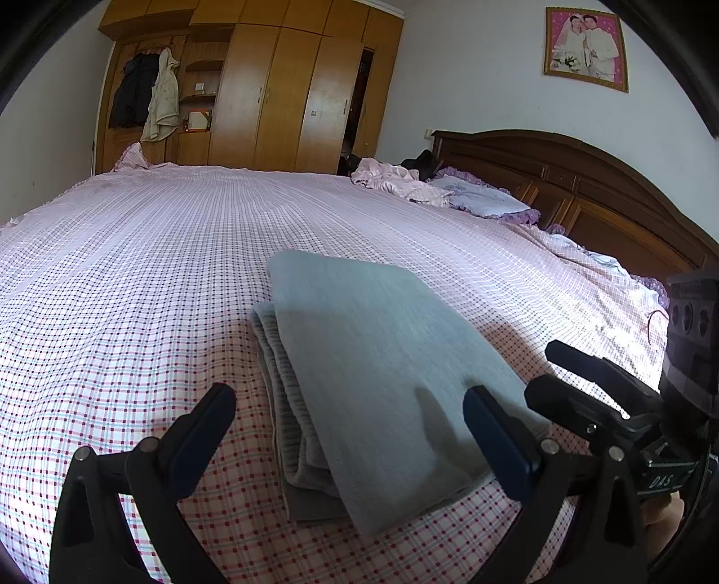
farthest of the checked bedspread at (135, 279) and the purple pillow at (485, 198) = purple pillow
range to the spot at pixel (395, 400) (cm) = 12.1
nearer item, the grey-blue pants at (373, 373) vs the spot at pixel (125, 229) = grey-blue pants at (373, 373)
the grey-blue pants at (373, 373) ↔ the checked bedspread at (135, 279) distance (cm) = 22.4
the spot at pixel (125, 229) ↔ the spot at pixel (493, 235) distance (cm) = 78.7
